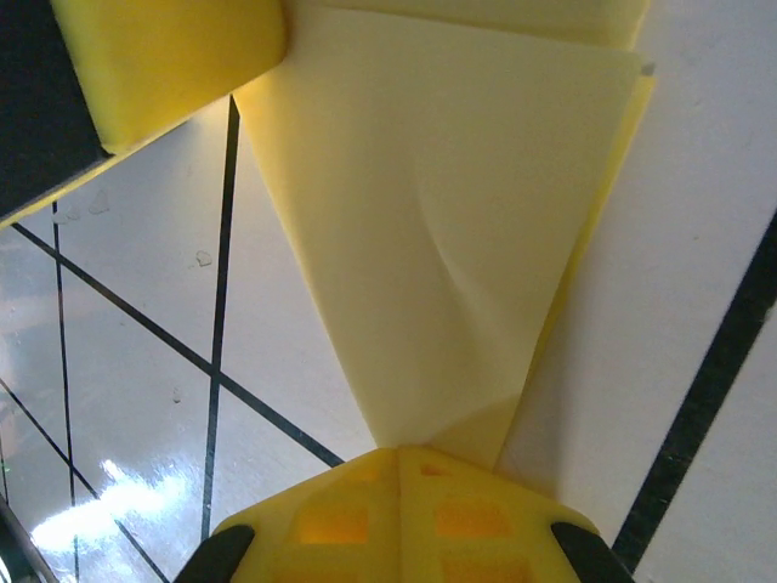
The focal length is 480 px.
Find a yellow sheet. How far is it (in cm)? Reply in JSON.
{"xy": [435, 160], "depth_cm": 7.7}
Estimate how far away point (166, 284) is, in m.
0.14
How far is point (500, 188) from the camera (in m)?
0.07
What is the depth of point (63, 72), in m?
0.06
